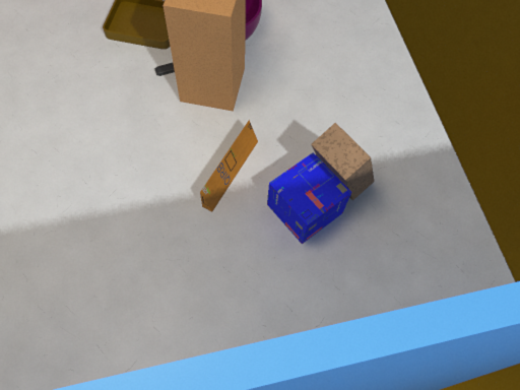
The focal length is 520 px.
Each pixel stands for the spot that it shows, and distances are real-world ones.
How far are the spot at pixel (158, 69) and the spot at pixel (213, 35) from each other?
Roughly 20.4 cm
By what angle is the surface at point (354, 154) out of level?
Roughly 20 deg
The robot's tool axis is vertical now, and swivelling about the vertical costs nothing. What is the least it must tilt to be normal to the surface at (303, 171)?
Roughly 0 deg
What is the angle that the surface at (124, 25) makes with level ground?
Roughly 0 deg
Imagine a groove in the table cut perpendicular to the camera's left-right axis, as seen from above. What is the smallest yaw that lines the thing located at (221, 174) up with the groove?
Roughly 25 deg
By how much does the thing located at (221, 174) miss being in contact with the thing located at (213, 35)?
Roughly 5.5 cm
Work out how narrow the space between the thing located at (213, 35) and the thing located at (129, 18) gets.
Roughly 5.1 cm
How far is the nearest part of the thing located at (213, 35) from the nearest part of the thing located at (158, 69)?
Roughly 1.2 cm
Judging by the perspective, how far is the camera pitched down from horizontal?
Roughly 63 deg
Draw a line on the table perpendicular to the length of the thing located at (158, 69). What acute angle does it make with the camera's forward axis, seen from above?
Roughly 21 deg
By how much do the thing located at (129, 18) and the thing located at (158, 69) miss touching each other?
Roughly 3.8 cm
